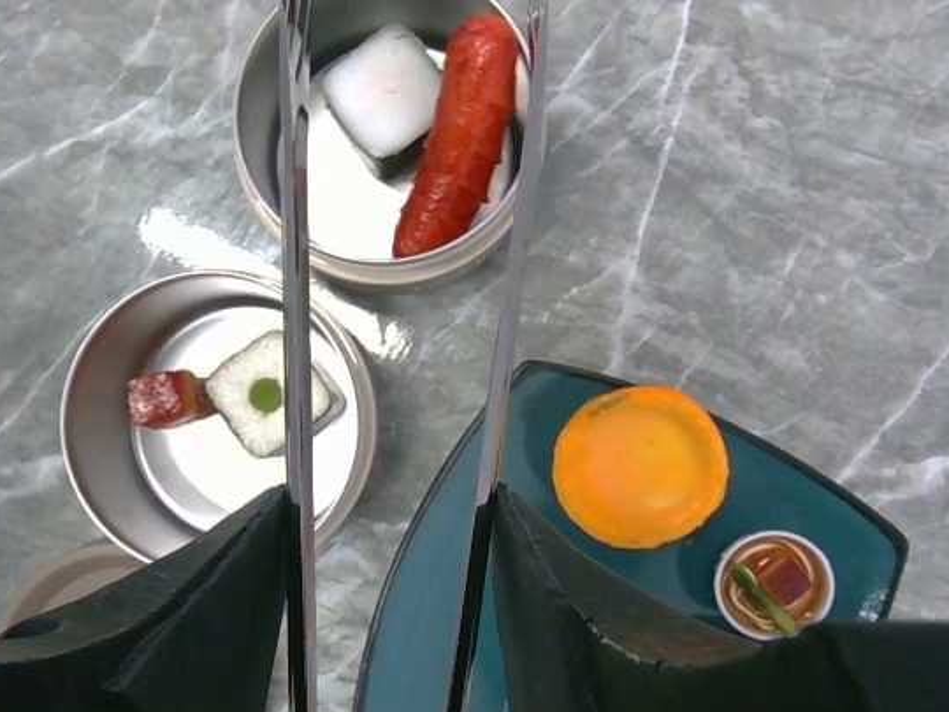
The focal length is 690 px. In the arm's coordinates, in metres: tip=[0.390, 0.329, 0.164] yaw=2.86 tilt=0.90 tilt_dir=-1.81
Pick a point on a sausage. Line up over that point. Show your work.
Sausage: pixel (457, 132)
Spot straight below the gripper: (424, 468)
Offset right in the image ≈ 0.015 m
Offset up in the image ≈ 0.123 m
Image right, in the arm's axes = (cos(yaw), sin(yaw)) = (cos(2.86), sin(2.86)) = (-0.961, 0.278)
Image up, in the arm's axes = (-sin(yaw), cos(yaw)) = (-0.278, -0.961)
Move = offset right × image right + offset up × image up = 0.015 × (-0.961, 0.278) + 0.123 × (-0.278, -0.961) = (-0.049, -0.114) m
Target = tip + move = (0.390, 0.329) + (-0.049, -0.114) = (0.341, 0.215) m
Length of the move = √((-0.049)² + (-0.114)²) = 0.124 m
Lined up before moving (within 0.02 m)? 0.124 ≥ 0.02, so no
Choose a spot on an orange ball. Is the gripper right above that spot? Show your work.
Orange ball: pixel (642, 464)
Spot straight below the gripper: (424, 468)
Offset right in the image ≈ 0.083 m
Offset up in the image ≈ 0.003 m
Image right, in the arm's axes = (cos(yaw), sin(yaw)) = (cos(2.86), sin(2.86)) = (-0.961, 0.278)
Image up, in the arm's axes = (-sin(yaw), cos(yaw)) = (-0.278, -0.961)
Move = offset right × image right + offset up × image up = 0.083 × (-0.961, 0.278) + 0.003 × (-0.278, -0.961) = (-0.081, 0.020) m
Target = tip + move = (0.390, 0.329) + (-0.081, 0.020) = (0.309, 0.349) m
Length of the move = √((-0.081)² + 0.020²) = 0.083 m
Lined up (within 0.02 m)? 0.083 ≥ 0.02, so no
